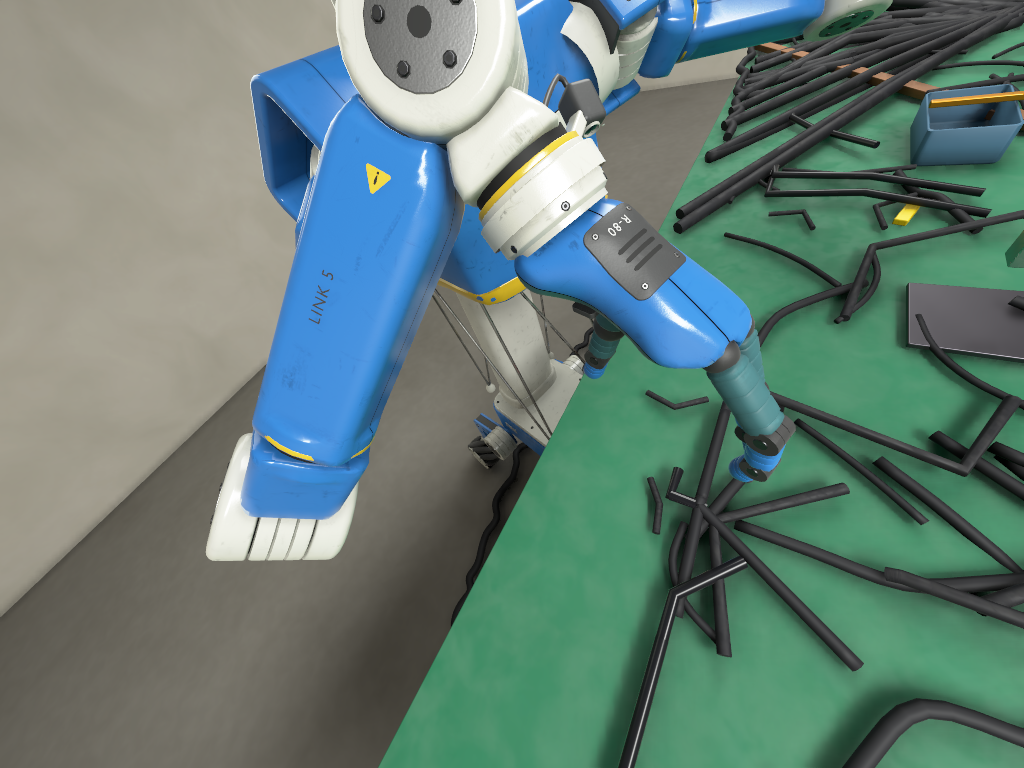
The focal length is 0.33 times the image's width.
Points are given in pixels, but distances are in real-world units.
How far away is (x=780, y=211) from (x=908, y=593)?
0.618 meters

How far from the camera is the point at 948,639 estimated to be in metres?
0.314

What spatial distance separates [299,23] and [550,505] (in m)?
2.792

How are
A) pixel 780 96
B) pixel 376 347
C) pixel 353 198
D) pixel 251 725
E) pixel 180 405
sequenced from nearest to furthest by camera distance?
pixel 353 198
pixel 376 347
pixel 780 96
pixel 251 725
pixel 180 405

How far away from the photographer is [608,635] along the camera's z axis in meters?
0.377

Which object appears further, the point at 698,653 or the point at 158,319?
the point at 158,319

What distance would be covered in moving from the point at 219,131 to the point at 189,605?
2.078 metres

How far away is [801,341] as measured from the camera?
0.522 m

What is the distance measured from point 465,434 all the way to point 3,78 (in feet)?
6.609

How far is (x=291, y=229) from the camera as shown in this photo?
2183mm

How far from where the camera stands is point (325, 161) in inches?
6.41

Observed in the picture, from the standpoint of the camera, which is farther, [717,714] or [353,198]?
[717,714]

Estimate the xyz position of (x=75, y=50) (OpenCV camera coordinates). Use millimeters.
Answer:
(-1629, -1244, 1409)

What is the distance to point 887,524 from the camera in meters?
0.372

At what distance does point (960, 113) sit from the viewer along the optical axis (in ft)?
2.314

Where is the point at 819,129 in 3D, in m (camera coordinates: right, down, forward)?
(0.637, -0.527, 0.782)

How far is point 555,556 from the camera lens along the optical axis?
43.6 centimetres

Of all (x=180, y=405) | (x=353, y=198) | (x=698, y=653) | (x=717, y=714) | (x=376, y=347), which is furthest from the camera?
(x=180, y=405)

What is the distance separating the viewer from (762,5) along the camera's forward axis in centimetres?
50.4

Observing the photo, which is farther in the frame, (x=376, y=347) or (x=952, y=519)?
(x=952, y=519)

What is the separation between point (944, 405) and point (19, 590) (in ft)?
9.759

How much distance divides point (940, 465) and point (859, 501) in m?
0.076

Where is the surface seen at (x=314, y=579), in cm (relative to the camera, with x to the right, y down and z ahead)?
(-68.5, 67.8, 131.1)
